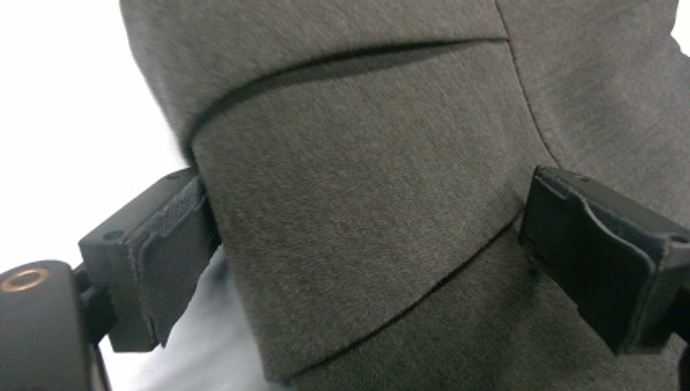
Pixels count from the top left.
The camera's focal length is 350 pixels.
For the spot at (484, 126) versus the spot at (645, 101), closer to the camera is the spot at (484, 126).
The straight-line distance between the spot at (440, 162) and the spot at (484, 126) is 1.8 centimeters.
Looking through the camera, the spot at (565, 238) is about 7.3 centimeters away.
